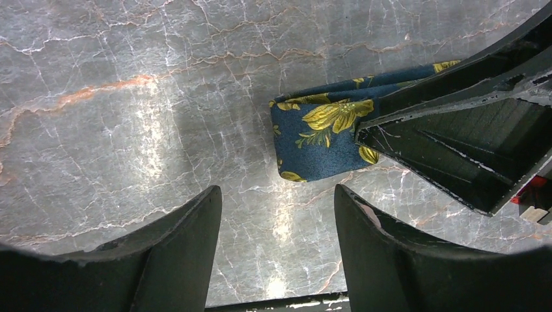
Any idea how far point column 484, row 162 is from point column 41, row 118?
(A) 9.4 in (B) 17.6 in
(A)
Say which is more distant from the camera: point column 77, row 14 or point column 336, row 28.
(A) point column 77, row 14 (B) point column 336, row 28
(B)
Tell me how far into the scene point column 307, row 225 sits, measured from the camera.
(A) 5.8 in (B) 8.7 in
(B)
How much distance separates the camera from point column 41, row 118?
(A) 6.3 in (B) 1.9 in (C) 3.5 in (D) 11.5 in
(A)
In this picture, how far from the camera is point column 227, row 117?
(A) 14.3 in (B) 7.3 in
(B)
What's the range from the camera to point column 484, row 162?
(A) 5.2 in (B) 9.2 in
(A)
